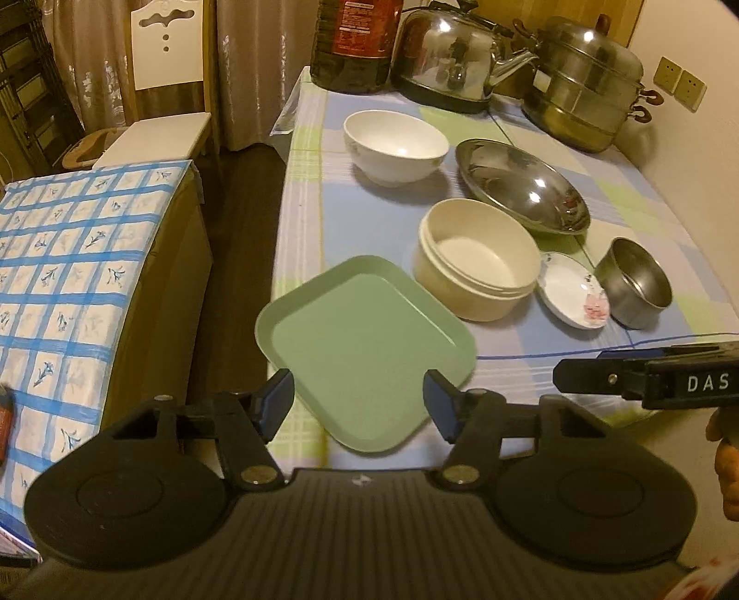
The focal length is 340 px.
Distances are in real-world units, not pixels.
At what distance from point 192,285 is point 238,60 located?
1.119 metres

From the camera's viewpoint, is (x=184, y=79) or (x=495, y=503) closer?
(x=495, y=503)

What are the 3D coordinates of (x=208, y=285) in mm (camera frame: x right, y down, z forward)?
(-556, -25, 1178)

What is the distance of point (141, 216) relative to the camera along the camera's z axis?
693 millimetres

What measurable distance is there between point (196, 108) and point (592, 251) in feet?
5.754

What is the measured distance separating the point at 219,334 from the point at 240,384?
196 millimetres

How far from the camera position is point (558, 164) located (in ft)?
1.797

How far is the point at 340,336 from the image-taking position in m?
0.266

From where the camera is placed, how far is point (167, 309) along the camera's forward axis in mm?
790

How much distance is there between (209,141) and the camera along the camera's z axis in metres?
1.326

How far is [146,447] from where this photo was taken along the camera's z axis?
6.0cm

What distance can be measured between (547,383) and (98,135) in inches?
85.31

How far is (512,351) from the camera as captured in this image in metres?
0.283

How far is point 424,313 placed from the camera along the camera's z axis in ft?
0.945

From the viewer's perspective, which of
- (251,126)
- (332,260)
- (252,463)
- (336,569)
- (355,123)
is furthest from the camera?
(251,126)

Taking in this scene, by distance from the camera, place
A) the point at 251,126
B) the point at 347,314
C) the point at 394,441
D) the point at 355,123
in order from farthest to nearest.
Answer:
the point at 251,126 > the point at 355,123 > the point at 347,314 > the point at 394,441

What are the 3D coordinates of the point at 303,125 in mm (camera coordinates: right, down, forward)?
(-87, -254, 474)

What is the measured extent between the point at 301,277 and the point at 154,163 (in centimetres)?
85.5

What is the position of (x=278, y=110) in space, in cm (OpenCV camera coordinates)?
(-42.9, -94.6, 157.6)

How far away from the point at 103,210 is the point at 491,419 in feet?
3.180

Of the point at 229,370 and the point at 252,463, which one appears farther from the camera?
the point at 229,370

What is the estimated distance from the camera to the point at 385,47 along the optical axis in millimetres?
520

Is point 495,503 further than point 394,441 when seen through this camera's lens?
No
